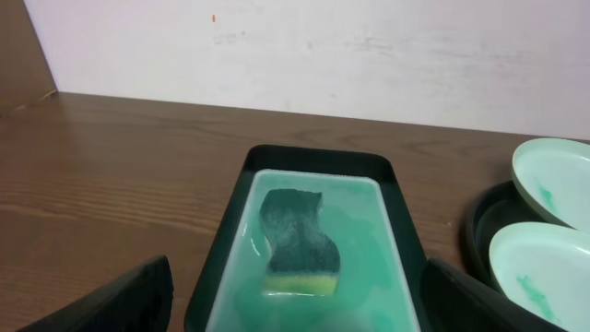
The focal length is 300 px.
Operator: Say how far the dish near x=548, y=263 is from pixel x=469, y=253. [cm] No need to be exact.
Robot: 8
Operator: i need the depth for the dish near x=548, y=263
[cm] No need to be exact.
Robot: 31
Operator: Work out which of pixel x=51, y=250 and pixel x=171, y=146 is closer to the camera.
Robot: pixel x=51, y=250
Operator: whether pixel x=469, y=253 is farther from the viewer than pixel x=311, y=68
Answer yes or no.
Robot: No
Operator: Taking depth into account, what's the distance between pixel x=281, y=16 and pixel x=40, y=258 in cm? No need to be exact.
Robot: 47
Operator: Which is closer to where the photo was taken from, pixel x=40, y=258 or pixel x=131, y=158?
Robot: pixel x=40, y=258
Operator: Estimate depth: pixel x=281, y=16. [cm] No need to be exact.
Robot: 51
